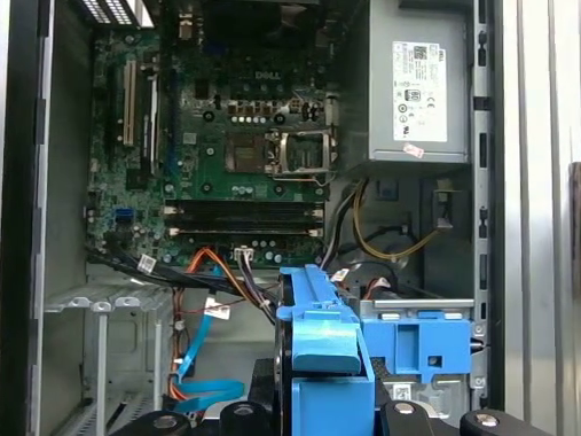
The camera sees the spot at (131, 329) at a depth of 47.5 centimetres.
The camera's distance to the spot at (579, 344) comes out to 53.2 centimetres.
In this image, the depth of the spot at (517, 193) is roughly 52.7 centimetres.
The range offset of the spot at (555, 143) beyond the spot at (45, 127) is 22.1 centimetres.
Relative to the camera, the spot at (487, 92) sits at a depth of 34.5 centimetres.
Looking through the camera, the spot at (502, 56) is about 34.2 centimetres away.
